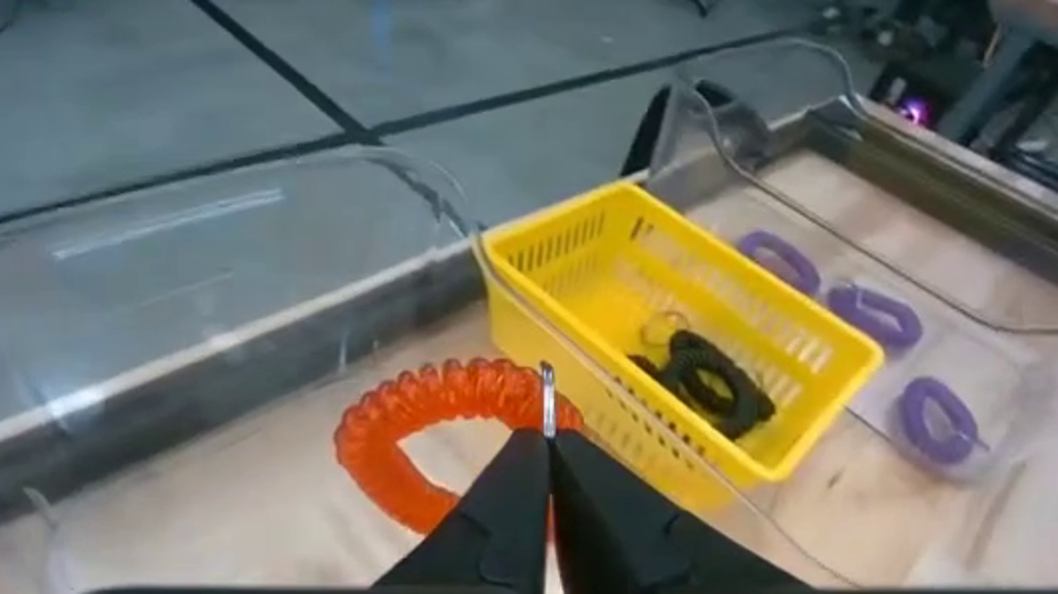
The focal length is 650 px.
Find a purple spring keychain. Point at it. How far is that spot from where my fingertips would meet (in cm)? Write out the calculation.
Where the fingertips would meet: at (552, 462), depth: about 11.0 cm
Purple spring keychain: at (857, 303), depth: about 38.8 cm
Ahead = object depth - fingertip depth = 38.8 - 11.0 = 27.8 cm
Right of the fingertips: about 21.1 cm
Down from the fingertips: about -4.6 cm
Total distance = sqrt(ahead^2 + right^2 + down^2) = sqrt(27.8^2 + 21.1^2 + (-4.6)^2) = 35.2 cm
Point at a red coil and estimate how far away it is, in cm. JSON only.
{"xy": [401, 401], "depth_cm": 13.3}
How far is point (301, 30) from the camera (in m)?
2.452
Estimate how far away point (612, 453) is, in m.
0.289
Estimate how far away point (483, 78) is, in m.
2.459
